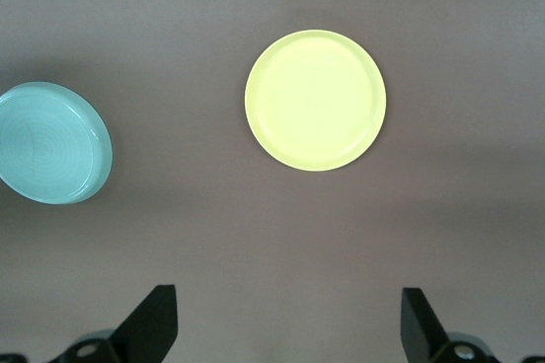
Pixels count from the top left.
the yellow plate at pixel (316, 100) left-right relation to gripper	right
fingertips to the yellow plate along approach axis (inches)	14
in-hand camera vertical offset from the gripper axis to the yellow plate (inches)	4 up
